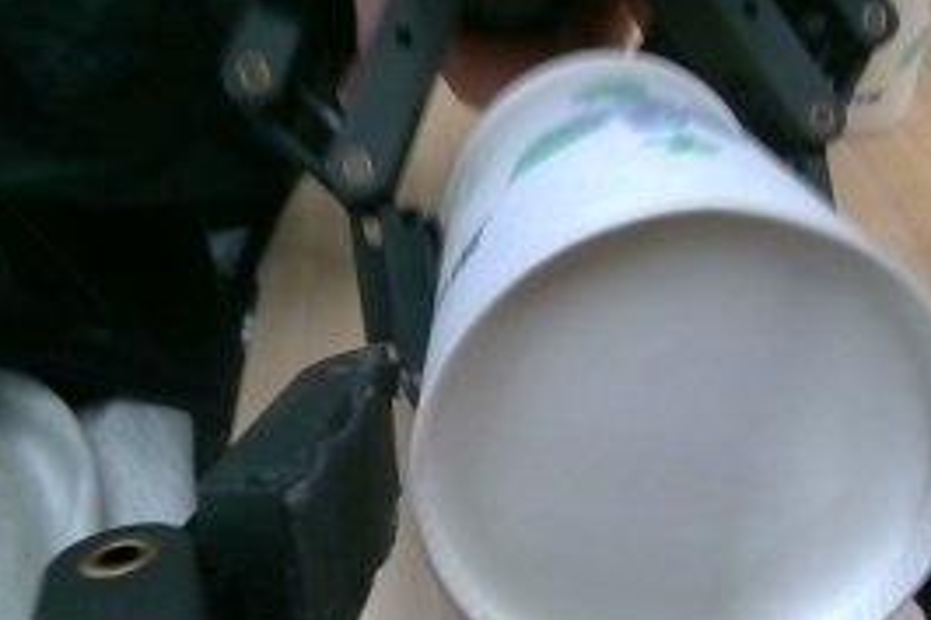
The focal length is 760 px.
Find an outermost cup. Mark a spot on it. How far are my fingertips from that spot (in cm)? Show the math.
Where the fingertips would meet: at (625, 415), depth: about 11.2 cm
Outermost cup: at (698, 422), depth: about 7.2 cm
Ahead = object depth - fingertip depth = 7.2 - 11.2 = -4.0 cm
Right of the fingertips: about 0.4 cm
Down from the fingertips: about -0.2 cm
Distance = sqrt(ahead^2 + right^2 + down^2) = sqrt((-4.0)^2 + 0.4^2 + (-0.2)^2) = 4.0 cm
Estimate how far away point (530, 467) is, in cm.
7.3
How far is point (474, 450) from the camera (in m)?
0.072
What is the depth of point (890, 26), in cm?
14.4
